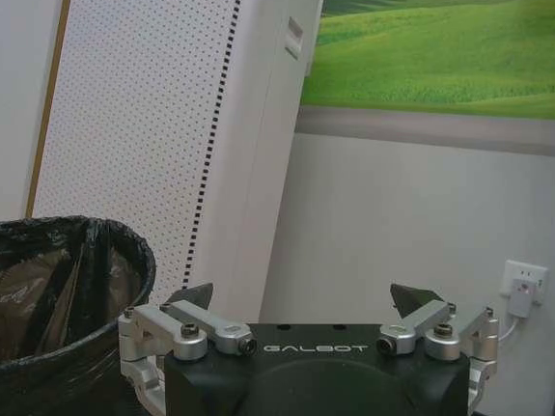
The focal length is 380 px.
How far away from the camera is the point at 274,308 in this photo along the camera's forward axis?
1.149 m

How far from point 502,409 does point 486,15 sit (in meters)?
0.950

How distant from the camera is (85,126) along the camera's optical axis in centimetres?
85.7

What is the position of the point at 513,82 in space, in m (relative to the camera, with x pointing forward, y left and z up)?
(0.884, -0.566, 0.302)

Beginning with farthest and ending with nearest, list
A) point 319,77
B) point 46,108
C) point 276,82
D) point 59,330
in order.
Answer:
point 319,77 → point 46,108 → point 276,82 → point 59,330

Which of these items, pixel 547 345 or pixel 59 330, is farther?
pixel 547 345

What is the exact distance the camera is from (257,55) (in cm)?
71.9

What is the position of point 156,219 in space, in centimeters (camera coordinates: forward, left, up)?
(73.5, 23.4, -2.3)

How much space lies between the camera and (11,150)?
978 millimetres

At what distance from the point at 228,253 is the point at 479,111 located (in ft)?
2.299

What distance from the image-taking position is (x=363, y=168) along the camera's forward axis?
3.426ft

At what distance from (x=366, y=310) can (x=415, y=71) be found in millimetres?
655

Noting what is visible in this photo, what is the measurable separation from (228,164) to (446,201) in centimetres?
57.3

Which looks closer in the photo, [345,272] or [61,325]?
[61,325]

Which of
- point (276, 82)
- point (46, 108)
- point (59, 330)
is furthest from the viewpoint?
point (46, 108)

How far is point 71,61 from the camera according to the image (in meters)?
0.896

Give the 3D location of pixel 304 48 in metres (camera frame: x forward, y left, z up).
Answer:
(0.888, -0.064, 0.378)

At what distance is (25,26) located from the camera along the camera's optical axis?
3.214 feet

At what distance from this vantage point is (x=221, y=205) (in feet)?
2.325

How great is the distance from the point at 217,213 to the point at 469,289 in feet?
2.102

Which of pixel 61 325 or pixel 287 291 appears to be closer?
pixel 61 325

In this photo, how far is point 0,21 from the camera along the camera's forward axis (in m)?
1.033

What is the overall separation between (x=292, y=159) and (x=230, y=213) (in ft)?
1.509
